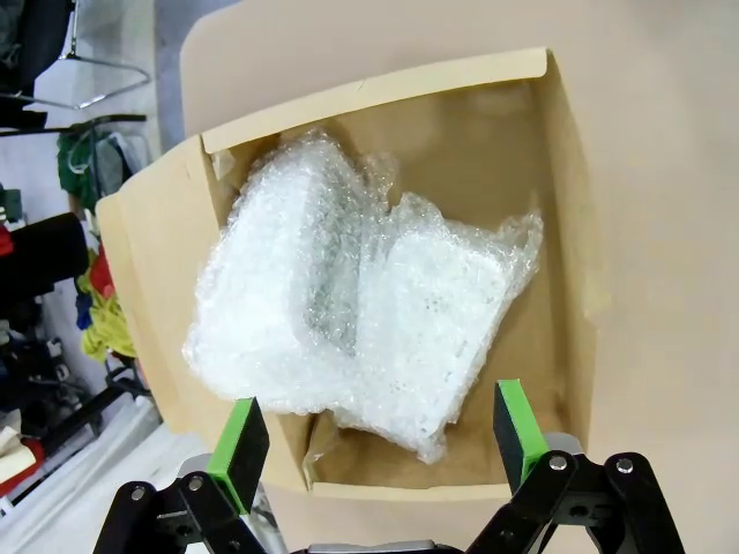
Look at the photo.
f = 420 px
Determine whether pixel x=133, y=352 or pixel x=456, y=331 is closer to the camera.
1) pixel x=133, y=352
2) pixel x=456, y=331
2) pixel x=456, y=331
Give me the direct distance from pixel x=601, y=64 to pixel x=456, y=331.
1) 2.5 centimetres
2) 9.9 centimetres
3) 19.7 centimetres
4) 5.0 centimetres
3) 19.7 centimetres
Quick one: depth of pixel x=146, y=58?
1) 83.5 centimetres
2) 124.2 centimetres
2) 124.2 centimetres
